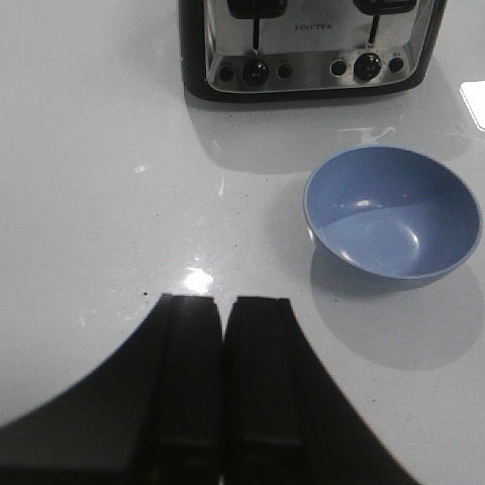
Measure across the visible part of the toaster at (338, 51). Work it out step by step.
True size ≈ 25.4 cm
Edges: (181, 51), (431, 51)
Size in the image = 431 − 181 = 250 px
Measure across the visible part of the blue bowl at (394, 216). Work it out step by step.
True size ≈ 13.3 cm
Edges: (311, 175), (472, 252)
Size in the image = √((472 − 311)² + (252 − 175)²) = 178 px
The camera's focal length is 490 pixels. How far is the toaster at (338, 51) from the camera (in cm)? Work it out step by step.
Depth = focal length × true size / size in the image = 490 × 25.4 / 250 = 49.8 cm
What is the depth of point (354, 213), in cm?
44.8
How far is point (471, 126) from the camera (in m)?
0.52
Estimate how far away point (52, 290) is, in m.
0.41
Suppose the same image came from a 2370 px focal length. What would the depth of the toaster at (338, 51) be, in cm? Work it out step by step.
Depth = focal length × true size / size in the image = 2370 × 25.4 / 250 = 240.8 cm
